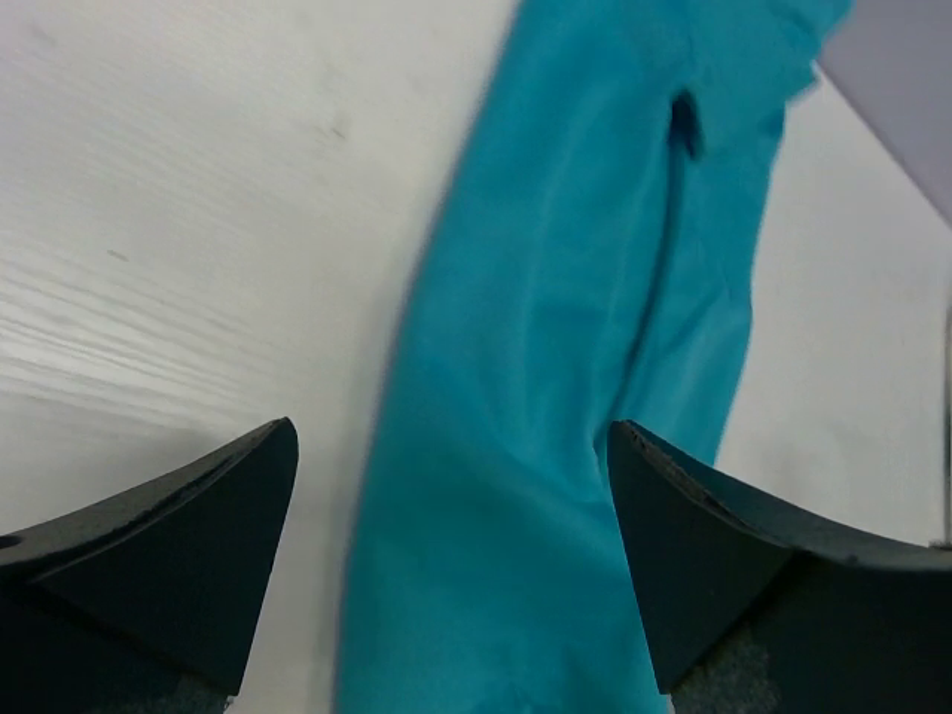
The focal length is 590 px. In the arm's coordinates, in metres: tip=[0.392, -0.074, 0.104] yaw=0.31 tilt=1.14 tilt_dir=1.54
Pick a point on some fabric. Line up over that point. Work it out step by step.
Fabric: pixel (580, 301)
Where the gripper would land: (325, 434)
Error right in the picture: about 0.126 m
Error up in the picture: about 0.070 m
Picture right, in the arm's axes = (cos(yaw), sin(yaw)) = (cos(0.31), sin(0.31)) = (0.952, 0.305)
Picture up, in the arm's axes = (-sin(yaw), cos(yaw)) = (-0.305, 0.952)
Move = error right * picture right + error up * picture up = 0.126 * (0.952, 0.305) + 0.070 * (-0.305, 0.952) = (0.099, 0.105) m
Goal = tip + move = (0.392, -0.074) + (0.099, 0.105) = (0.491, 0.031) m
Length of the move = sqrt(0.099^2 + 0.105^2) = 0.144 m
Lined up already (within 0.02 m)? 0.144 >= 0.02, so no
